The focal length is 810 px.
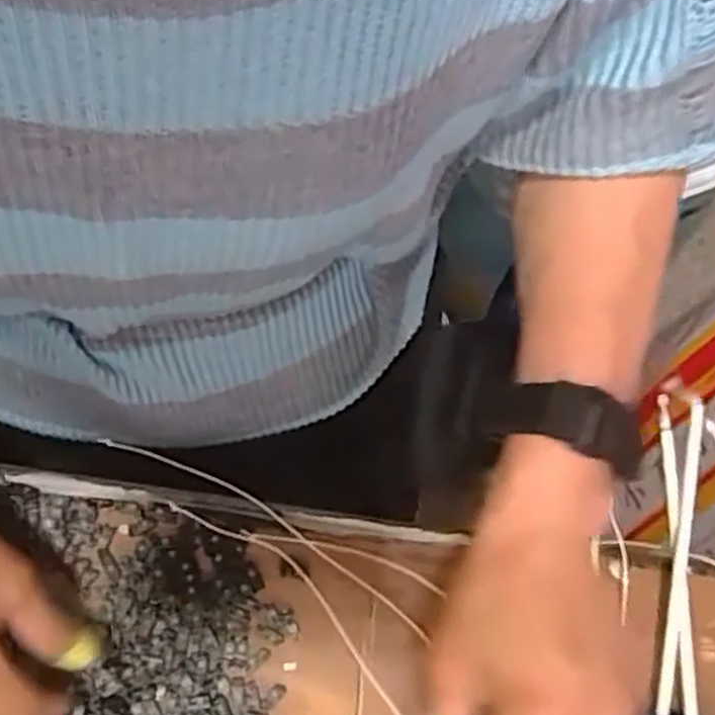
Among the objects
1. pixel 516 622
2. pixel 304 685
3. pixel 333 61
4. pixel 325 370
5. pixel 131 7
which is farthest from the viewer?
pixel 325 370

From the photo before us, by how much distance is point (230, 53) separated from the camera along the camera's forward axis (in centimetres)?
22.0

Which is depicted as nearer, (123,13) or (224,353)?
(123,13)

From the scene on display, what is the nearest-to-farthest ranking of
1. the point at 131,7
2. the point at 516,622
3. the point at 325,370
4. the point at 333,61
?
1. the point at 131,7
2. the point at 333,61
3. the point at 516,622
4. the point at 325,370

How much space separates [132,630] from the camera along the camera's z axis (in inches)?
15.11

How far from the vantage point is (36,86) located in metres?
0.216

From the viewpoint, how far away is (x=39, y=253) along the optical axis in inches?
10.58

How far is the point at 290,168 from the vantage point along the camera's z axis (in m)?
0.253

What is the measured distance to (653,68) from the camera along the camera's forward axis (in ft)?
1.017

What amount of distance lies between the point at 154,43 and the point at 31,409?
252 millimetres

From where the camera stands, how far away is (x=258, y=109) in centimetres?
23.4

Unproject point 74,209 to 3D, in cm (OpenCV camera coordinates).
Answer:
(-8.9, -4.6, 25.3)

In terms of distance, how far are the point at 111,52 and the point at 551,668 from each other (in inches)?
9.64

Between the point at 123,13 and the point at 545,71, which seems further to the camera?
the point at 545,71

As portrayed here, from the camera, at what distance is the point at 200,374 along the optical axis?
0.403m

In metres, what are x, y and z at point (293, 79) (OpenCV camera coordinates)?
(-0.018, -0.075, 0.230)

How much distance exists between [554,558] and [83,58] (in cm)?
23.1

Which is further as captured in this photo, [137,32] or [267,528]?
[267,528]

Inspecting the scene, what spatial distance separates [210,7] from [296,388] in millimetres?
245

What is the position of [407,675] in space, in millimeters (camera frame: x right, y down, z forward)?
(24, 158, 393)

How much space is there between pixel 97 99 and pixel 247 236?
69mm

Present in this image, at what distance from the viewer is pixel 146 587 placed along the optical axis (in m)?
0.391
